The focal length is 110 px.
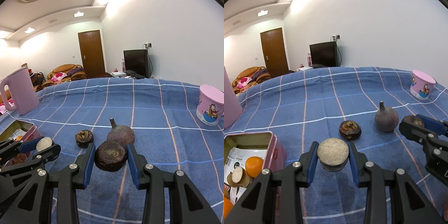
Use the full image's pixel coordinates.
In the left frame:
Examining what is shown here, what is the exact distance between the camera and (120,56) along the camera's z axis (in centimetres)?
253.7

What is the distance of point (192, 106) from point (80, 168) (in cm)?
35.4

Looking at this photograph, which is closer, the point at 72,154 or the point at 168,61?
the point at 72,154

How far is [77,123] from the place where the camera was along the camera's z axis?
0.269 metres

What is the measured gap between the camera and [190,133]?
0.185 meters

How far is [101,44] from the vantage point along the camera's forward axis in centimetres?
372.8

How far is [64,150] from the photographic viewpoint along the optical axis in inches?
7.50

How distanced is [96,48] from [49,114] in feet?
14.258

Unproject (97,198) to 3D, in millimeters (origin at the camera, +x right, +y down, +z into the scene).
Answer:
(-20, 119, 109)

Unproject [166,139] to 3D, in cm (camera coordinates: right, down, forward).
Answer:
(10.8, 5.3, 18.4)

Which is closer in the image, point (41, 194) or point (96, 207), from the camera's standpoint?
point (41, 194)

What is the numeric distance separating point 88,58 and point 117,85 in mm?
4221

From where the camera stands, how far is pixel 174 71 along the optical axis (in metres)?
1.048

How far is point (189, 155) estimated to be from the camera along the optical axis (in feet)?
0.457

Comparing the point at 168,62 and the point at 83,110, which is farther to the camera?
the point at 168,62

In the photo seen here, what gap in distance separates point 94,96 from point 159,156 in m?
0.285

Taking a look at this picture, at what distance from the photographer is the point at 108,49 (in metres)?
3.323
